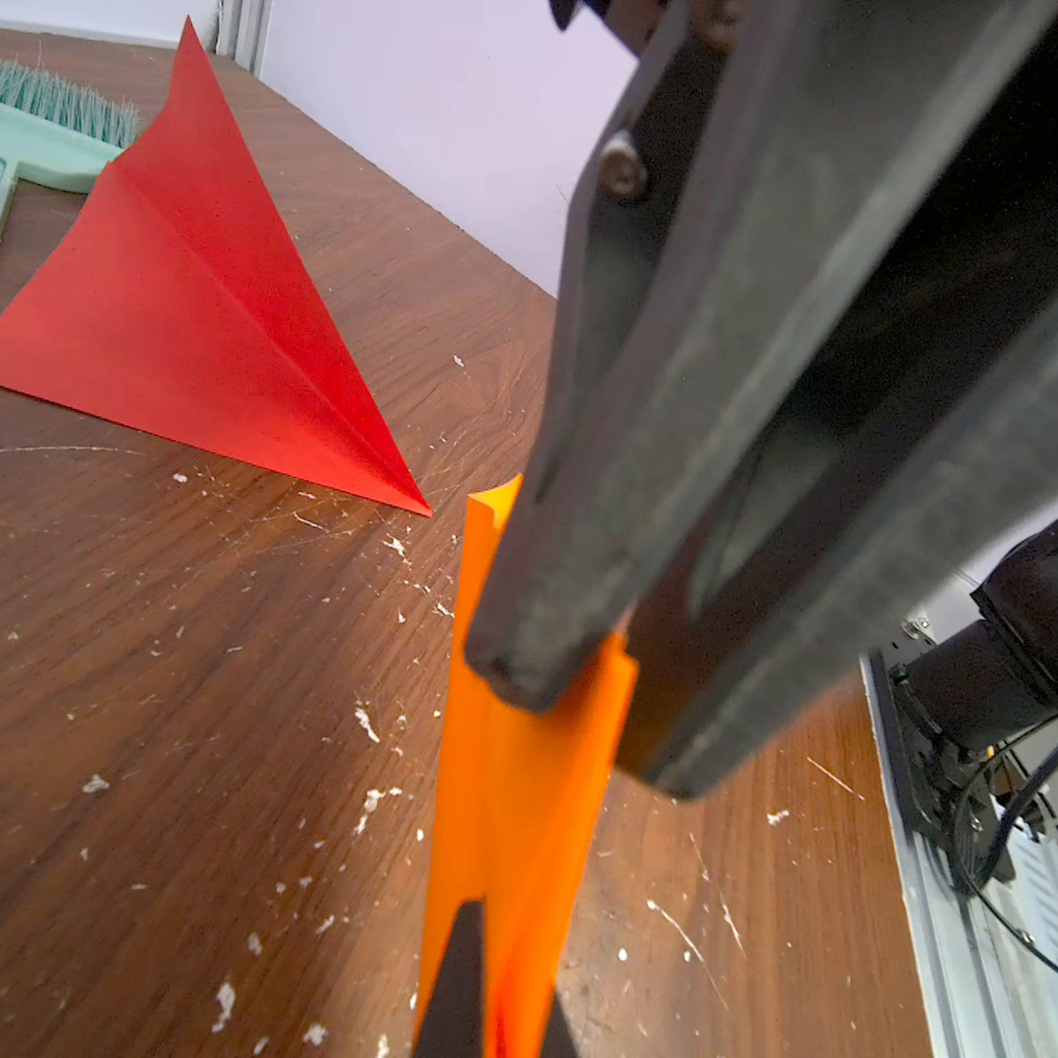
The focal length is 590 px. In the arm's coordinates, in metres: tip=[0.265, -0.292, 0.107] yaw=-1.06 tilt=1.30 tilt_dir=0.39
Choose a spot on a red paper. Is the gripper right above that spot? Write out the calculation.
Red paper: at (187, 321)
Where the gripper would land: (487, 912)
Error right in the image ≈ -0.127 m
Error up in the image ≈ 0.257 m
Image right, in the arm's axes = (cos(yaw), sin(yaw)) = (cos(-1.06), sin(-1.06)) = (0.489, -0.872)
Image up, in the arm's axes = (-sin(yaw), cos(yaw)) = (0.872, 0.489)
Move = error right × image right + error up × image up = -0.127 × (0.489, -0.872) + 0.257 × (0.872, 0.489) = (0.162, 0.236) m
New position = tip + move = (0.265, -0.292) + (0.162, 0.236) = (0.427, -0.056) m
Distance to move = √(0.162² + 0.236²) = 0.286 m
Lined up (within 0.02 m)? 0.286 ≥ 0.02, so no
